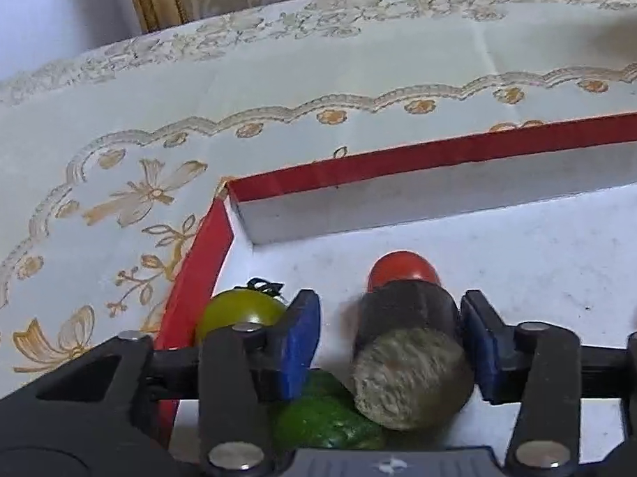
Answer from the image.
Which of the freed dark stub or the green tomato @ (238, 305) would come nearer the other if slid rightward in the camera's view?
The green tomato.
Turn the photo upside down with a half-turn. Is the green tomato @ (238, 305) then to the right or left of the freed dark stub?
Right.
